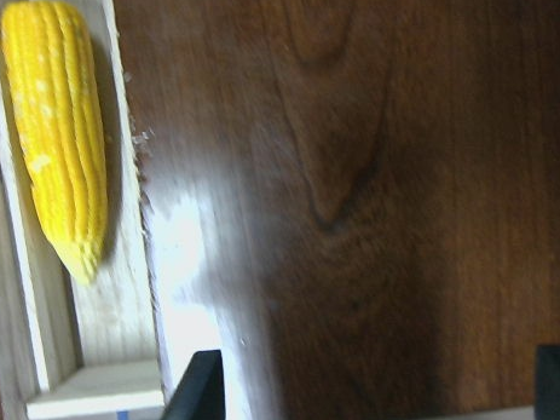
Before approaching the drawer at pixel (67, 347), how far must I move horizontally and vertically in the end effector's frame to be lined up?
Shift 195mm to the left and 93mm down.

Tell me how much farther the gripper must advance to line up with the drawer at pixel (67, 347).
Close to 211mm.

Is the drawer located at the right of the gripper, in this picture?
no

